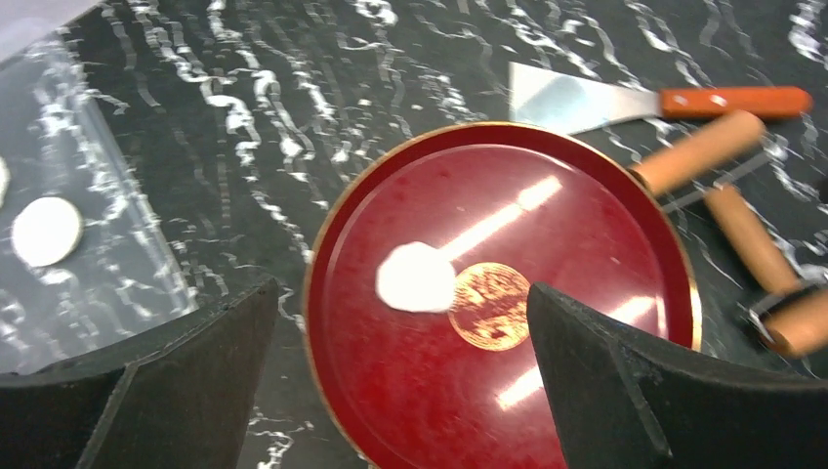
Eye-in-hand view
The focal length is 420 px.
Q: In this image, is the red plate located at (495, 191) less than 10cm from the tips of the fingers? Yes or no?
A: no
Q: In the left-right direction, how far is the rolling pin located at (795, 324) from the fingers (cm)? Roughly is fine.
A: 29cm to the right
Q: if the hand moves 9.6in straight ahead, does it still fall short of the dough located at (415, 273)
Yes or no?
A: no
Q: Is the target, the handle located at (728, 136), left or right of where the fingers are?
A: right
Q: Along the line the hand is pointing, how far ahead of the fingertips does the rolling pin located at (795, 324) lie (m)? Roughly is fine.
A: about 0.07m
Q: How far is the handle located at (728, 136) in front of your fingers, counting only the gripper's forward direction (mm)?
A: about 194mm
